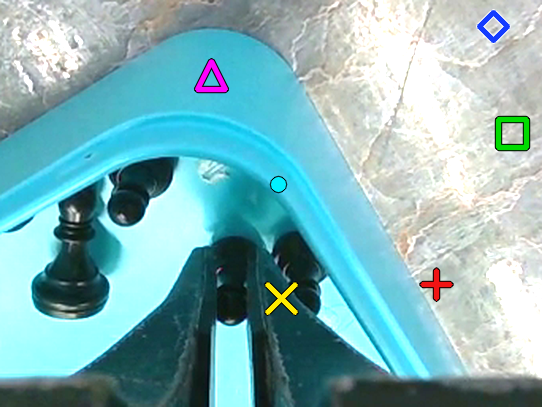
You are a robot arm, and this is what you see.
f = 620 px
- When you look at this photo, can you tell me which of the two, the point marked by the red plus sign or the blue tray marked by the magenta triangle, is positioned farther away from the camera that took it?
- The point marked by the red plus sign
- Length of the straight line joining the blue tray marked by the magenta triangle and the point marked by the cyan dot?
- 3.1 centimeters
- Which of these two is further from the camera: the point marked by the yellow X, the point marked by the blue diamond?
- The point marked by the blue diamond
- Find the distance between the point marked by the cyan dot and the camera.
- 9.1 centimeters
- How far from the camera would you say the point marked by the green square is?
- 14.9 centimeters
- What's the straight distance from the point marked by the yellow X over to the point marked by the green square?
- 7.5 centimeters
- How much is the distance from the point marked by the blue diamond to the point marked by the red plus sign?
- 7.0 centimeters
